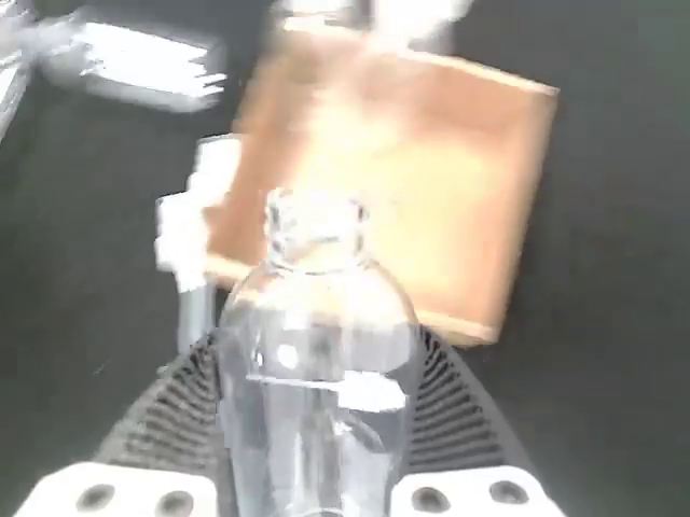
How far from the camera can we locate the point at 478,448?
0.282 ft

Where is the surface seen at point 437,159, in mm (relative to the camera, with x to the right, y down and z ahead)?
(62, -58, 306)

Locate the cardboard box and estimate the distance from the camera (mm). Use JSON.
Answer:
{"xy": [431, 173], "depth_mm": 305}

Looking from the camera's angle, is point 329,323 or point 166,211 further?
point 166,211

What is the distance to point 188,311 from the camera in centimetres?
27.8

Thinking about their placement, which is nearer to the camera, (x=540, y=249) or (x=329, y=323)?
(x=329, y=323)

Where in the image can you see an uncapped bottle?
(313, 291)

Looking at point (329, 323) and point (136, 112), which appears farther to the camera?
point (136, 112)

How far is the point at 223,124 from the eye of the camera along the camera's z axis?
0.989 feet

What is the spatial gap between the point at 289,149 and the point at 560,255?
0.589ft

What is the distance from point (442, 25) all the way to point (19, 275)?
0.993ft

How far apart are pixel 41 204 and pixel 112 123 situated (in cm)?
6.2

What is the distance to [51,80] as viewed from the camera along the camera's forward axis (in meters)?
0.301

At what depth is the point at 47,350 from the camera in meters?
0.270

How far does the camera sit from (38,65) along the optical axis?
12.01 inches

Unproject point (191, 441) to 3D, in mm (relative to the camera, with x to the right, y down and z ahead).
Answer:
(-27, 35, 91)

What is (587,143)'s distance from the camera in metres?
0.317

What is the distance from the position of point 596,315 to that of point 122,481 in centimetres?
29.1

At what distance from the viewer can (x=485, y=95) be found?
28.4 centimetres
